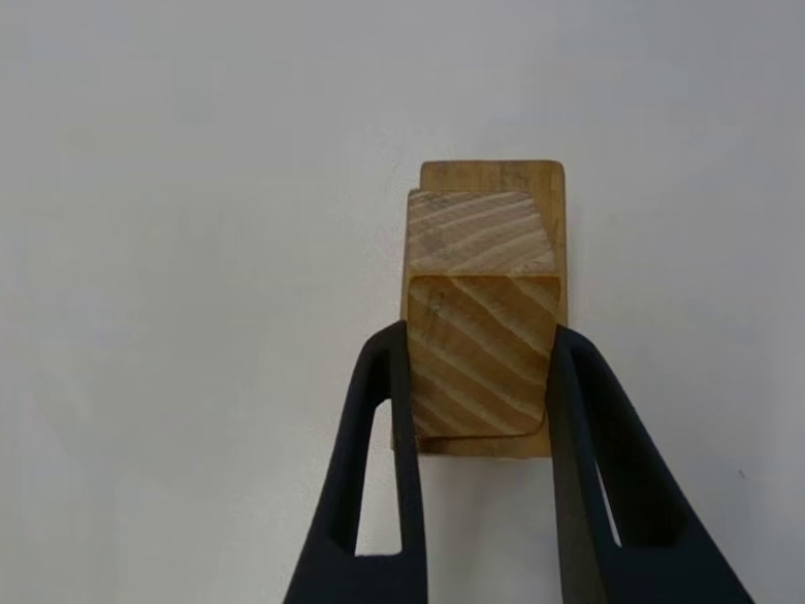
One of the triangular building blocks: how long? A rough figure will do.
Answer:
0.05 m
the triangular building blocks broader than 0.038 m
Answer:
No
